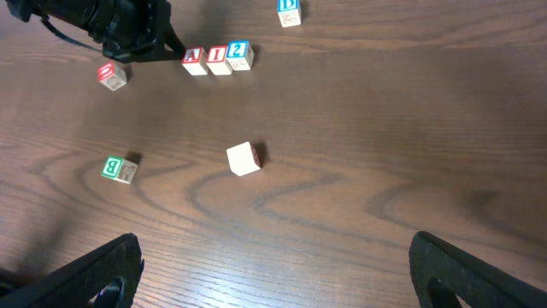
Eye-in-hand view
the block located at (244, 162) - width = 0.034m
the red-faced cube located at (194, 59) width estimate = 0.034m
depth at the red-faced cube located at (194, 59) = 0.414m
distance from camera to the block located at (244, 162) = 0.340m
